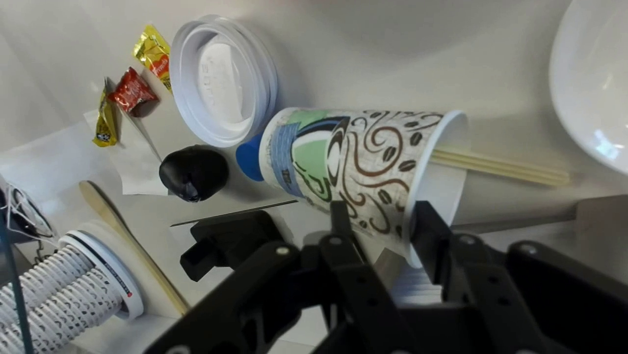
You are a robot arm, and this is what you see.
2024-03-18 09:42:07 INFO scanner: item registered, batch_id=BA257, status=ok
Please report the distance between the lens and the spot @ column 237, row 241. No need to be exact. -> 355 mm or so.
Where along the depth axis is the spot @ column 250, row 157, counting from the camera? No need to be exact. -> Close to 280 mm.
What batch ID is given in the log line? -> The batch ID is BA257.
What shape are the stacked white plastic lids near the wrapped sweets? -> The stacked lids are round.
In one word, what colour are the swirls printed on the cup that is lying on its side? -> Brown
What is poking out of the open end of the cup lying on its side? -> Some thin, pale sticks are poking out of the cup's open end.
